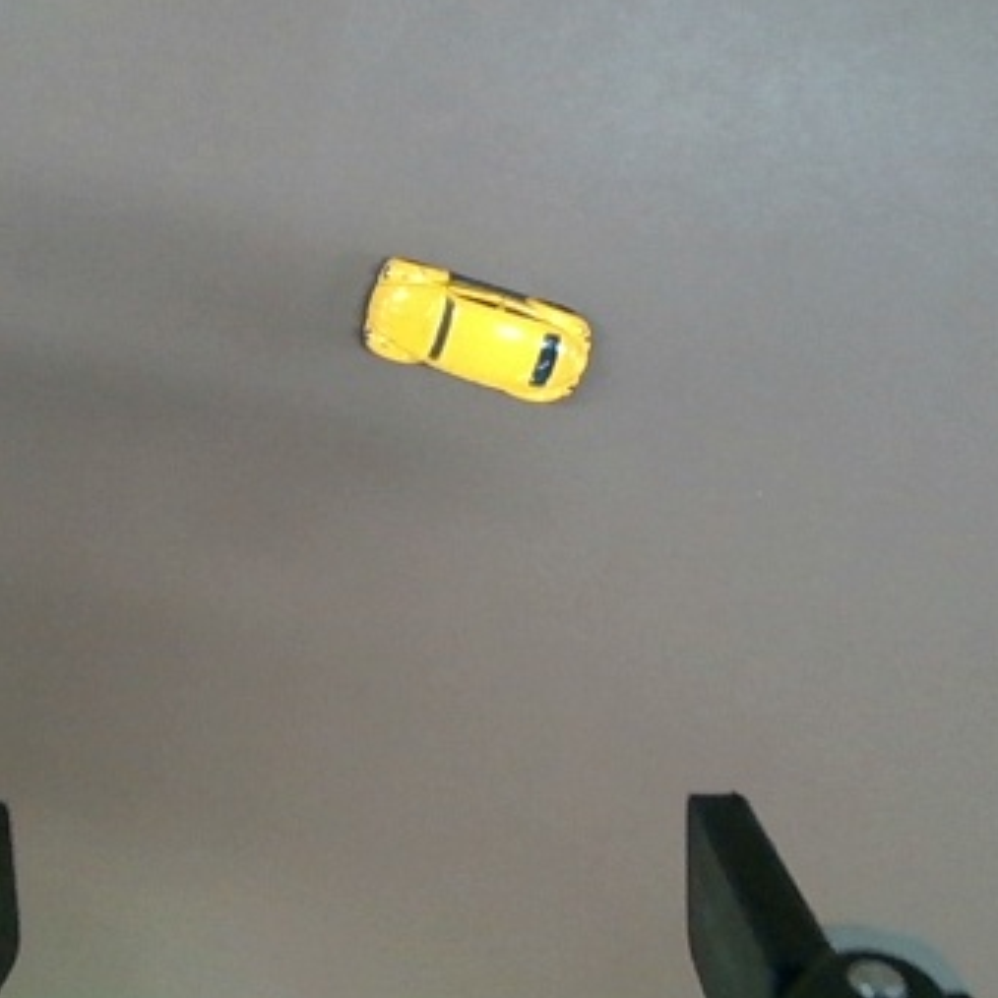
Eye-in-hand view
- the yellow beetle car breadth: 4.4 cm
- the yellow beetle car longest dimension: 10.5 cm
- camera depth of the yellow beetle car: 51.3 cm
